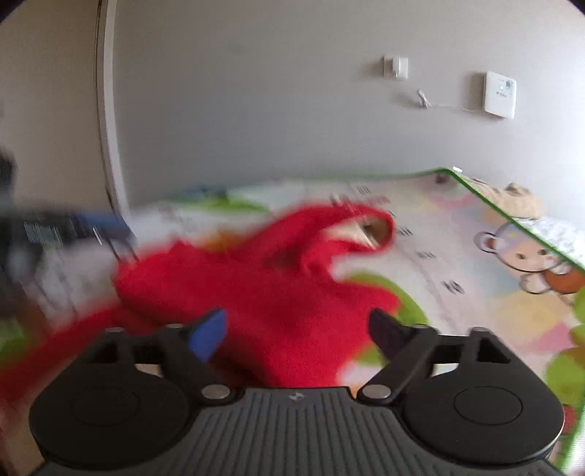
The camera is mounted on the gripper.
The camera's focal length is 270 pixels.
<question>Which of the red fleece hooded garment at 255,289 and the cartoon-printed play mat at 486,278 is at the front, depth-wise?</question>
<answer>The red fleece hooded garment</answer>
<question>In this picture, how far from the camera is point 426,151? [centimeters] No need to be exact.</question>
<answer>87 cm</answer>
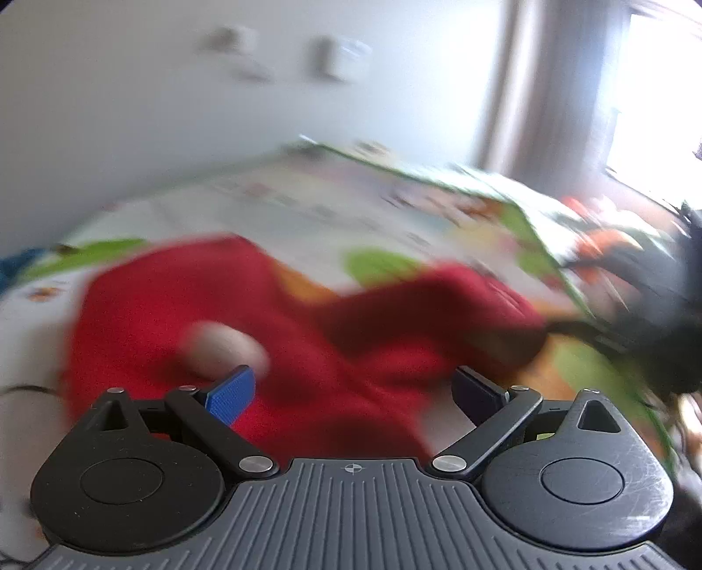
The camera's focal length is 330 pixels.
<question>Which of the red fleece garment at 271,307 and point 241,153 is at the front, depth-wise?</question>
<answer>The red fleece garment at 271,307</answer>
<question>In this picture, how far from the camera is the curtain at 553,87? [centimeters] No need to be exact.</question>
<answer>170 cm</answer>
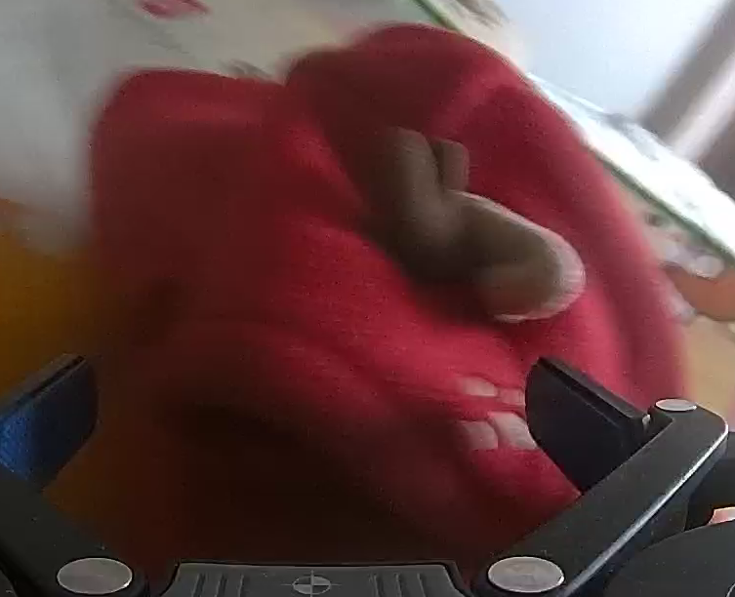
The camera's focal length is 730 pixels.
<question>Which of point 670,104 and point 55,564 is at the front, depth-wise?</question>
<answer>Point 55,564</answer>
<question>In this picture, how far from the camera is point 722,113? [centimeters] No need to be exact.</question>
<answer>176 cm</answer>
